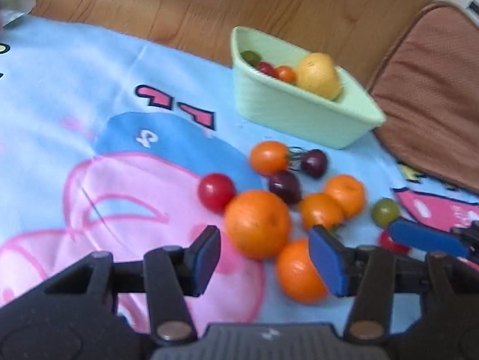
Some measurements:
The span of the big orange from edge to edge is 4.0 cm.
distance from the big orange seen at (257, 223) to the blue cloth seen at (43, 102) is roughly 19.0 cm
